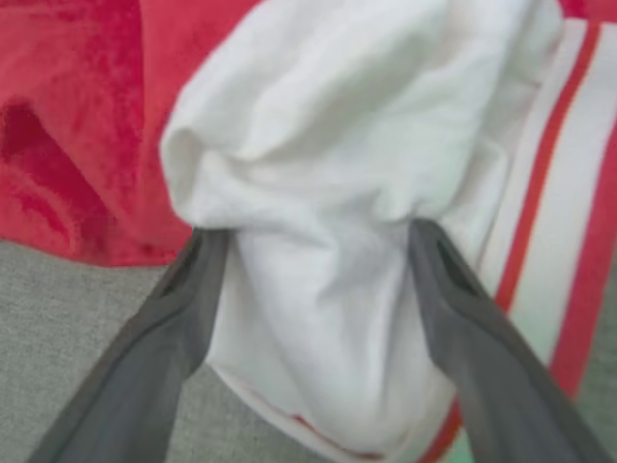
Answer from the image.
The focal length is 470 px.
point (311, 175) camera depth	9.7cm.
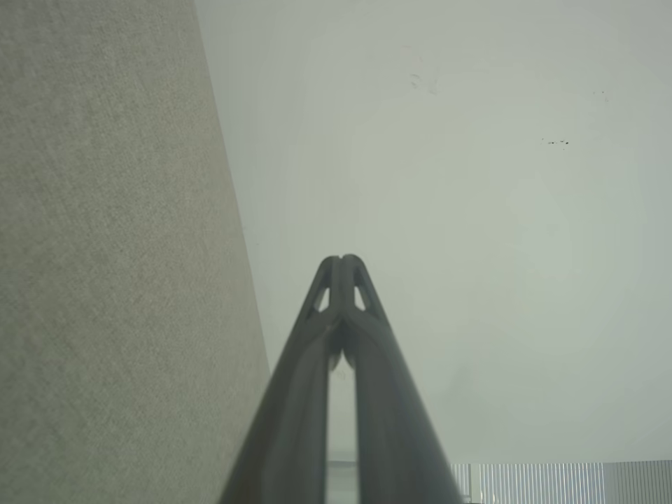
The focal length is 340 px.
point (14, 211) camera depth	14.1cm.
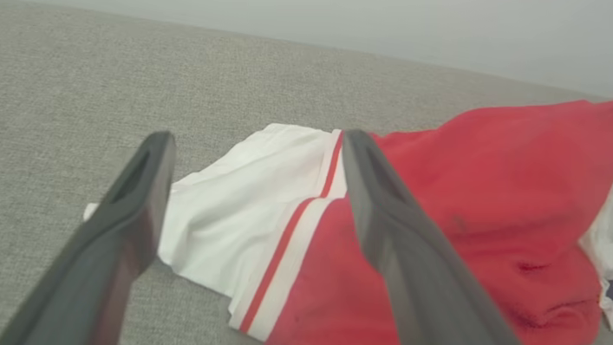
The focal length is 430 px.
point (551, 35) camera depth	60.5cm.
